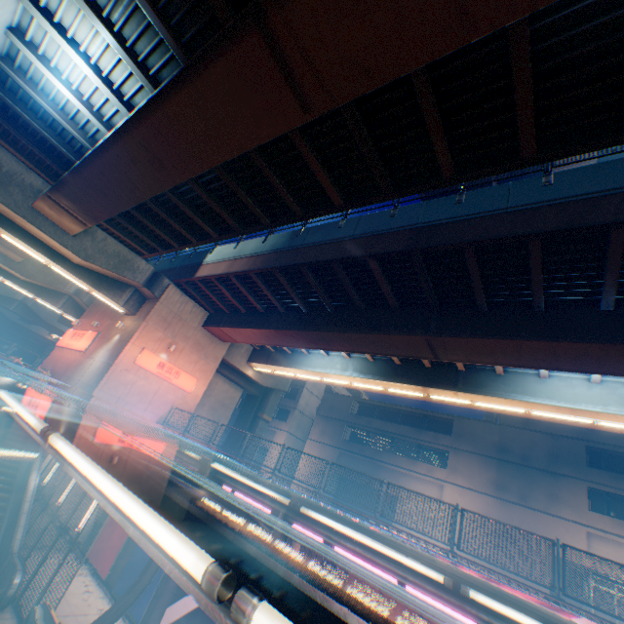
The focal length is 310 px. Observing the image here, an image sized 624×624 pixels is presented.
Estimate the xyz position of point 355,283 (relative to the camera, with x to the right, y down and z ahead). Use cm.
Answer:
(200, -133, 1441)

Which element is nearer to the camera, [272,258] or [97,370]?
[272,258]

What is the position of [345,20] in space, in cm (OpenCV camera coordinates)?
(56, -489, 524)

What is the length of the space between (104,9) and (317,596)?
12456 millimetres

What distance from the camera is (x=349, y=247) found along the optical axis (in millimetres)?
13031

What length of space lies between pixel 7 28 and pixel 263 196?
854 centimetres

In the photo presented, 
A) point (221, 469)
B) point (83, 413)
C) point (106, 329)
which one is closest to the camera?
point (83, 413)

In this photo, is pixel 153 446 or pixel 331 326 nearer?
pixel 153 446

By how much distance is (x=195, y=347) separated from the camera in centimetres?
2214

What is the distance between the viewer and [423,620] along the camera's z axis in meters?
8.18

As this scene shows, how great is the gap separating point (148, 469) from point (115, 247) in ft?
66.2

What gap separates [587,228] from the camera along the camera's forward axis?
26.9 ft

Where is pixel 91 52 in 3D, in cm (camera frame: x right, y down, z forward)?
(-653, -768, 923)

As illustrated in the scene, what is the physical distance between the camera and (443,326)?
12.5m

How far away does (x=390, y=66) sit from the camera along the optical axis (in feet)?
18.2

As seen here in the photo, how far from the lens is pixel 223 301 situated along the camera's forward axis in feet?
70.2

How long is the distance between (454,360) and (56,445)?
13826mm

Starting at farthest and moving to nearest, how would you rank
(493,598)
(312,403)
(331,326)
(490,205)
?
(312,403) > (331,326) > (490,205) > (493,598)

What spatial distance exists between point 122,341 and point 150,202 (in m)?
9.74

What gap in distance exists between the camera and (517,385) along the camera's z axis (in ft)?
48.7

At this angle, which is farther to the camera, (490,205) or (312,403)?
(312,403)

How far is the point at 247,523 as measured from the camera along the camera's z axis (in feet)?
23.0

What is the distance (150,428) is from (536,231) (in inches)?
420
